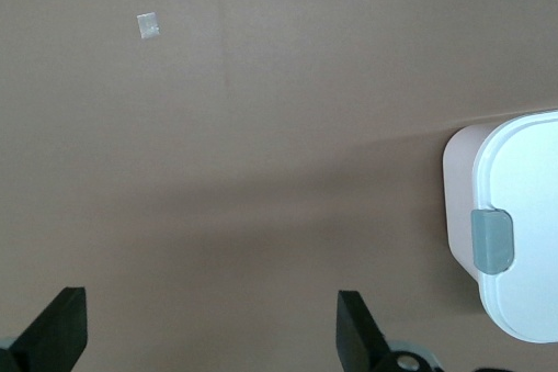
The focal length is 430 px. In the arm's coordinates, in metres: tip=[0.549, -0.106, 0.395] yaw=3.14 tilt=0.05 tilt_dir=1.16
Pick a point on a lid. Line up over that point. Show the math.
Lid: pixel (530, 169)
Spot straight below the gripper: (239, 144)
Gap right in the image ~ 0.285 m
Gap up in the image ~ -0.007 m
Image right, in the arm's axes = (cos(yaw), sin(yaw)) = (cos(3.14), sin(3.14)) = (-1.000, 0.002)
Image up, in the arm's axes = (-sin(yaw), cos(yaw)) = (-0.002, -1.000)
Move = gap right * image right + gap up * image up = 0.285 * (-1.000, 0.002) + (-0.007) * (-0.002, -1.000) = (-0.285, 0.008) m
New position = tip + move = (0.549, -0.106) + (-0.285, 0.008) = (0.264, -0.098) m
Distance to move = sqrt((-0.285)**2 + 0.008**2) = 0.285 m
Lined up before moving (within 0.02 m)? 0.285 >= 0.02, so no
